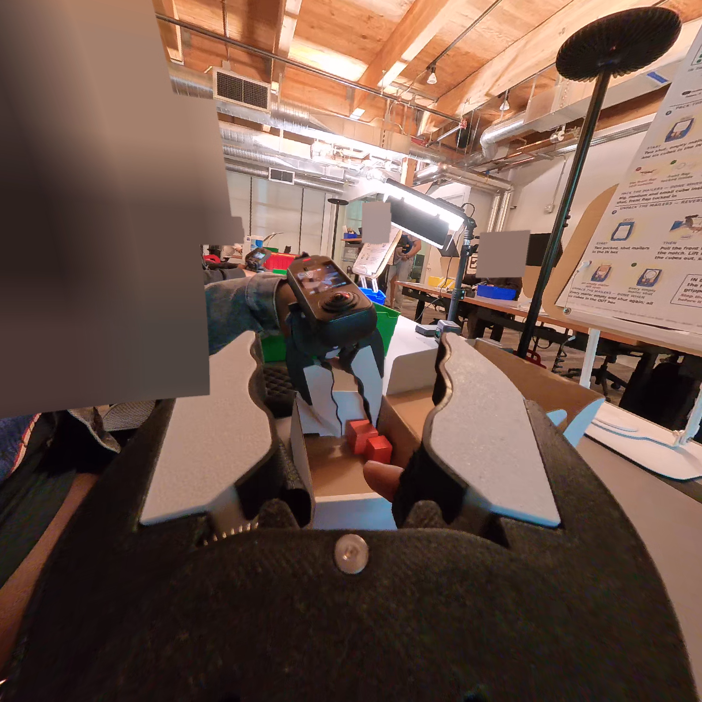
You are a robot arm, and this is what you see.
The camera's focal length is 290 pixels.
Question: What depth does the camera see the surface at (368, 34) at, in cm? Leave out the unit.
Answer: 343.1

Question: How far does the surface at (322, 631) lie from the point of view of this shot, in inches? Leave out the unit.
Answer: 1.6

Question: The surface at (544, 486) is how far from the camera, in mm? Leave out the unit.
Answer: 65

